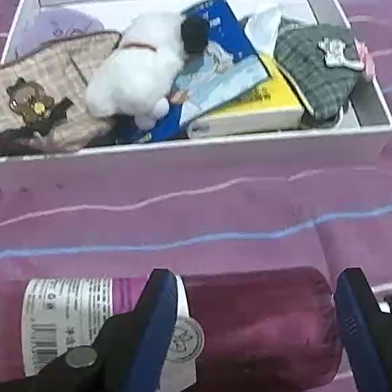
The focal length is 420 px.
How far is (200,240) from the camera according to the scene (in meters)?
0.213

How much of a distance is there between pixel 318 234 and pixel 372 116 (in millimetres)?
105

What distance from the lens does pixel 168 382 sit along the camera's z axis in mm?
132

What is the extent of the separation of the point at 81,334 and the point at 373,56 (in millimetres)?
311

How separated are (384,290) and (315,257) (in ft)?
0.133

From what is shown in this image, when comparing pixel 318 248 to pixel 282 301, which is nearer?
pixel 282 301

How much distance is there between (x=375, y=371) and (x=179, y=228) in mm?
155

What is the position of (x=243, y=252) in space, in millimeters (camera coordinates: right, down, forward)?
(24, 29, 209)

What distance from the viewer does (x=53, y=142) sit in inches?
8.50

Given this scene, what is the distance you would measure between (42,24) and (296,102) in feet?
0.669

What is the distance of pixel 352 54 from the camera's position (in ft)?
0.856

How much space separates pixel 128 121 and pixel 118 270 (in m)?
0.086

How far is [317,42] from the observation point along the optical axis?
0.265 metres

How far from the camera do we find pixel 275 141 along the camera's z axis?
0.240m

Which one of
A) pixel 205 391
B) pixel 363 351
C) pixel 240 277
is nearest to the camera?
pixel 363 351

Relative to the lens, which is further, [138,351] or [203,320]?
[203,320]

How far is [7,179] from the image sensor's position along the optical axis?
0.232 m

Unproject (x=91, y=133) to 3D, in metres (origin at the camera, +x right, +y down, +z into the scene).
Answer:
(-0.058, -0.034, 0.225)

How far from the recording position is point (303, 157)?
0.253 meters

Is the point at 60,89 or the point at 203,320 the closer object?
the point at 203,320

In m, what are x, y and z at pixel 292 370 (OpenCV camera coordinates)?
(0.034, 0.065, 0.141)

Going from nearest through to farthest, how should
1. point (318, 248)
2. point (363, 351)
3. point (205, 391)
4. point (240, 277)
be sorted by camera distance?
point (363, 351)
point (205, 391)
point (240, 277)
point (318, 248)

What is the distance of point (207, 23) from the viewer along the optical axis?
23.0cm
